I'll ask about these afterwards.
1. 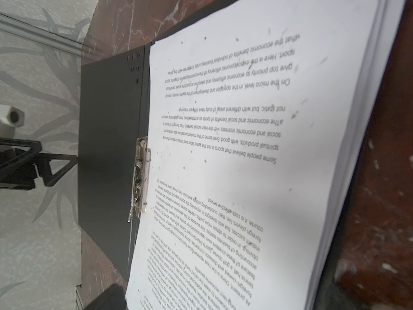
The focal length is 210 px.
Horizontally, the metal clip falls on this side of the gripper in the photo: left
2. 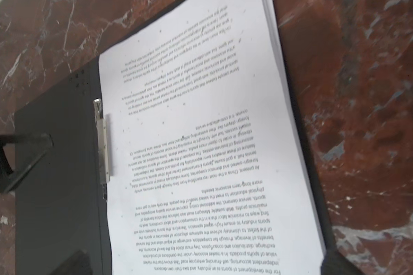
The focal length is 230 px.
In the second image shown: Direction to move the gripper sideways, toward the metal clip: left.
